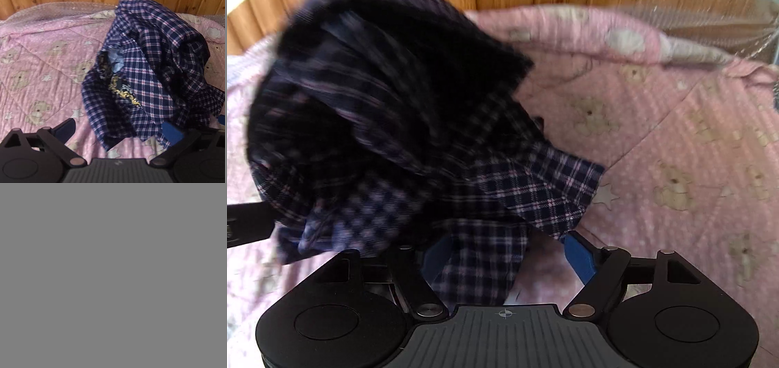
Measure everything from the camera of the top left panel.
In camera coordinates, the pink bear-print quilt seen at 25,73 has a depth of 0.275m.
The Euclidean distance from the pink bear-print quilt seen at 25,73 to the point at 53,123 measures 0.149m.
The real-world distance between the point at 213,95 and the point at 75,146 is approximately 0.252m.
